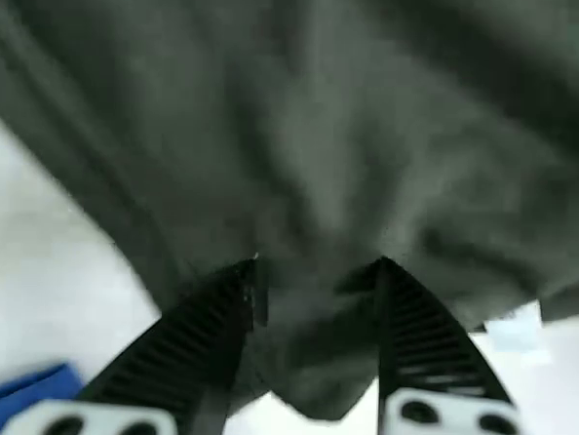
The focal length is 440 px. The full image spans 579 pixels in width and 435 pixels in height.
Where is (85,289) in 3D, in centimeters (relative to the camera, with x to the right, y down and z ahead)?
(-6.8, 2.4, 14.6)

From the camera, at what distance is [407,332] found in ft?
0.320

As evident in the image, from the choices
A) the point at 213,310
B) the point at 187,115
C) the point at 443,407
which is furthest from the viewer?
the point at 187,115

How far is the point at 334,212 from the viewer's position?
0.138 meters

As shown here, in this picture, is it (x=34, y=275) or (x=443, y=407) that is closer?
(x=443, y=407)

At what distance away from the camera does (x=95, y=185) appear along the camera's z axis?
13.5 cm

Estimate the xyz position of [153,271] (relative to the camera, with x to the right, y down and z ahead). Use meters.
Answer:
(-0.045, 0.018, 0.146)

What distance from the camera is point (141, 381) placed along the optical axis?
85 mm

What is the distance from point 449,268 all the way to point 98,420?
0.354ft

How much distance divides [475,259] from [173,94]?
105 mm

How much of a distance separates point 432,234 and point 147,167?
9.3cm

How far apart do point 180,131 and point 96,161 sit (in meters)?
0.027

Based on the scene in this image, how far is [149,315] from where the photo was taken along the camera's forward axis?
152mm

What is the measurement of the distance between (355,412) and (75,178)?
0.139 meters

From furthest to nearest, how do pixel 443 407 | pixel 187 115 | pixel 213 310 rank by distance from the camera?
1. pixel 187 115
2. pixel 213 310
3. pixel 443 407

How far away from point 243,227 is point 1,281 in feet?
0.263

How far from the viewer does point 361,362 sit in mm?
146

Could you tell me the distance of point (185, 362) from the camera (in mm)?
91

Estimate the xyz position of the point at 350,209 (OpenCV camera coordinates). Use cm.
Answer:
(1.9, -0.3, 13.7)

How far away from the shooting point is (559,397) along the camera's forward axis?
0.611ft

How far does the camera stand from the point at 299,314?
5.72 inches

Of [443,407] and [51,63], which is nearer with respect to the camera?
[443,407]

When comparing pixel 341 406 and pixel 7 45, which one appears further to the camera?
pixel 341 406
